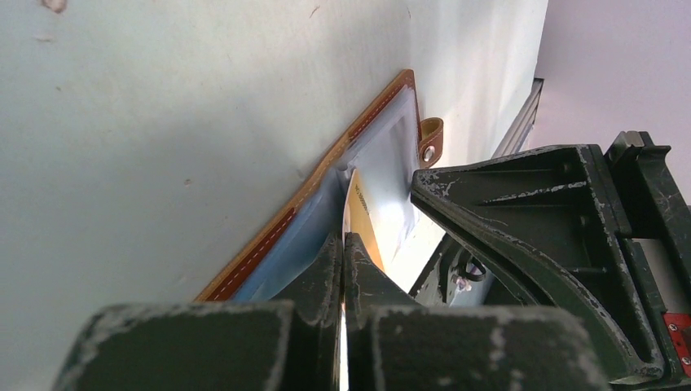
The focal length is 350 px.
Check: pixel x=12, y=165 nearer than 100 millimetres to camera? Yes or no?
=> yes
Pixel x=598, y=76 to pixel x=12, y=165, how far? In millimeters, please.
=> 655
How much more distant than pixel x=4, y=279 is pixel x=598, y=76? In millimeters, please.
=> 450
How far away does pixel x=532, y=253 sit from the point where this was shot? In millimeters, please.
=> 146
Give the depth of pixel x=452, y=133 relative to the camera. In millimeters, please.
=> 273
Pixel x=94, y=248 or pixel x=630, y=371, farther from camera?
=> pixel x=630, y=371
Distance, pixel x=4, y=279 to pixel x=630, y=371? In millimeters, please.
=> 172
